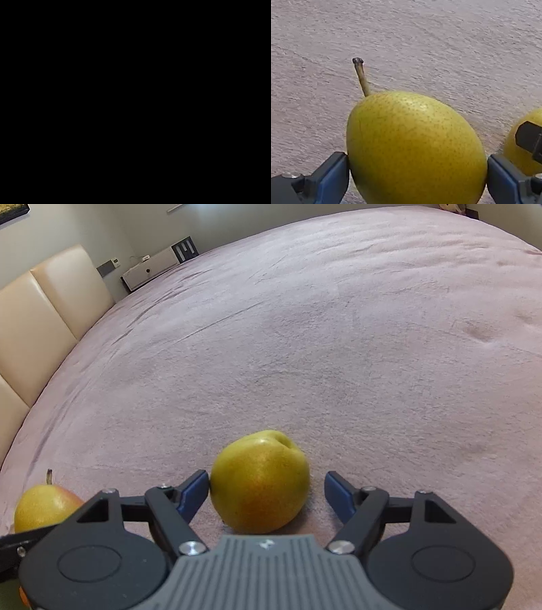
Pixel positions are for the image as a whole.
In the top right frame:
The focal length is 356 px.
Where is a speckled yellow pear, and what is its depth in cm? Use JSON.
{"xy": [413, 163], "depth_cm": 12.7}
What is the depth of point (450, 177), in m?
0.128
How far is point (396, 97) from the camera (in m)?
0.143
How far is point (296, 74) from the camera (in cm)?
27.4
